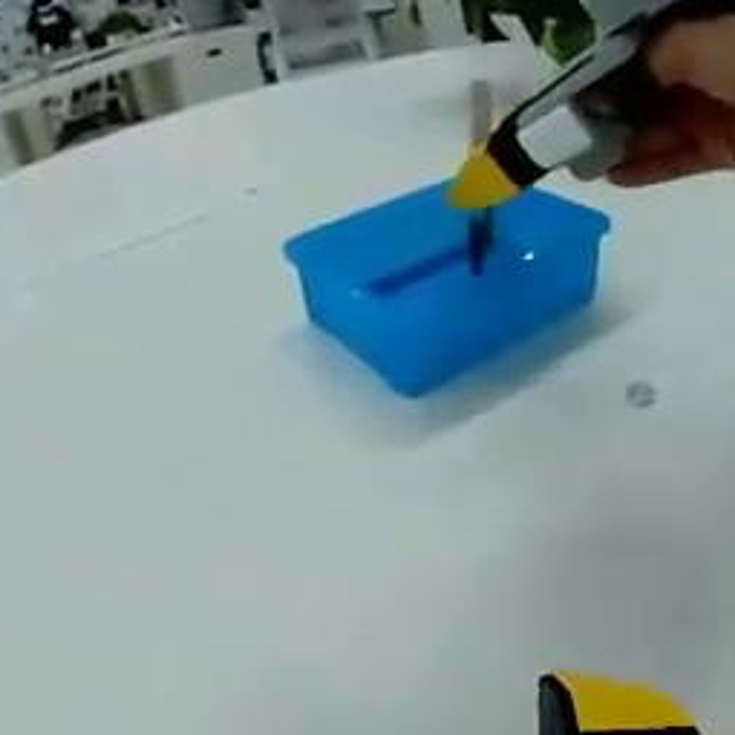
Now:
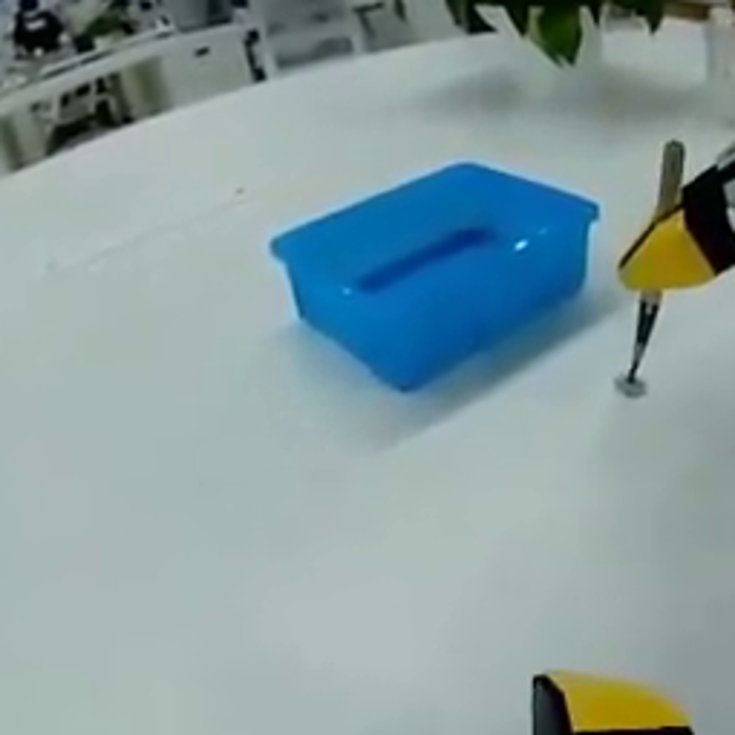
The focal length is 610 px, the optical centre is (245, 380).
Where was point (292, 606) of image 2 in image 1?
[296, 609]
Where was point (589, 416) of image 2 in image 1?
[599, 425]
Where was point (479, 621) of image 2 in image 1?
[483, 628]
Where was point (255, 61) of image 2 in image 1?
[266, 63]
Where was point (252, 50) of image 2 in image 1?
[263, 52]
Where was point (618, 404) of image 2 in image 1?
[628, 414]
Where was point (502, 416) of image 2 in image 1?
[510, 425]
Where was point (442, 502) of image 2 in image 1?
[448, 509]
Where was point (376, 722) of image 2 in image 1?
[377, 726]
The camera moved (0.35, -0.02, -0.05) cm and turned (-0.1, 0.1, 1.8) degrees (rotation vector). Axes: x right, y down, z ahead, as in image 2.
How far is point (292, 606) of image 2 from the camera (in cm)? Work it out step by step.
Match in image 1: (296, 609)
Lens distortion: too large to triangulate
Estimated depth ~ 22.5 cm
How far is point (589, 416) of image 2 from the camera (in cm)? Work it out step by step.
Match in image 1: (599, 425)
Lens distortion: too large to triangulate
Estimated depth ~ 25.7 cm
